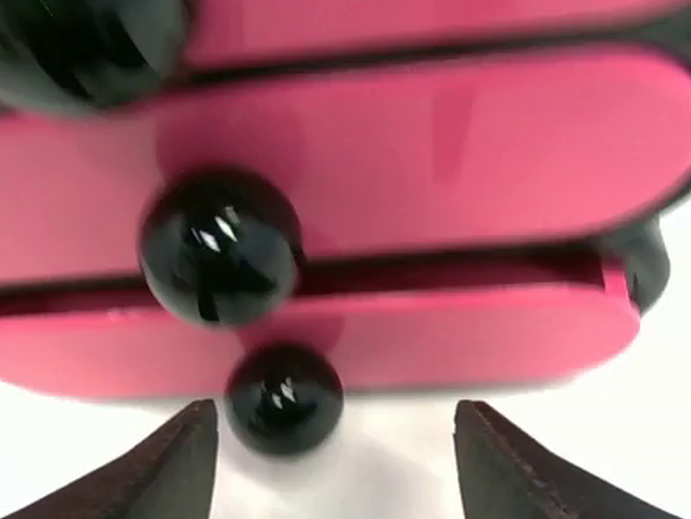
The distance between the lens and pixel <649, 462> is 186 millimetres.
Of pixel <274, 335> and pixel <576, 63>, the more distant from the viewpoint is pixel <274, 335>.
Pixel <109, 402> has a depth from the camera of 218 millimetres.
